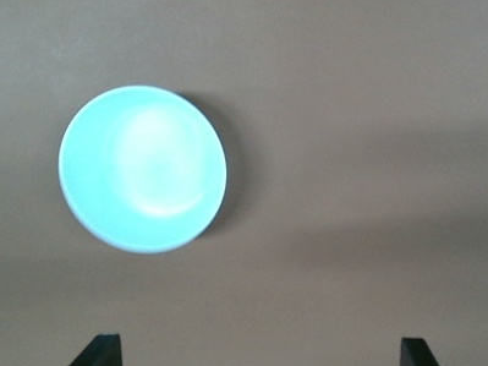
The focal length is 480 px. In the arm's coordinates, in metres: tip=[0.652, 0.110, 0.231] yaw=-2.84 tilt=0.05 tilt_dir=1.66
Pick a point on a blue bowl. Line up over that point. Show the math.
Blue bowl: at (142, 158)
Where the gripper would land: (283, 202)
Gap right in the picture ≈ -0.111 m
Gap up in the picture ≈ 0.039 m
Picture right, in the arm's axes = (cos(yaw), sin(yaw)) = (cos(-2.84), sin(-2.84)) = (-0.955, -0.297)
Picture up, in the arm's axes = (-sin(yaw), cos(yaw)) = (0.297, -0.955)
Move = gap right × picture right + gap up × picture up = -0.111 × (-0.955, -0.297) + 0.039 × (0.297, -0.955) = (0.118, -0.004) m
Target = tip + move = (0.652, 0.110) + (0.118, -0.004) = (0.770, 0.106) m
Length of the move = √(0.118² + (-0.004)²) = 0.118 m
Lined up to begin with (within 0.02 m)? 0.118 ≥ 0.02, so no
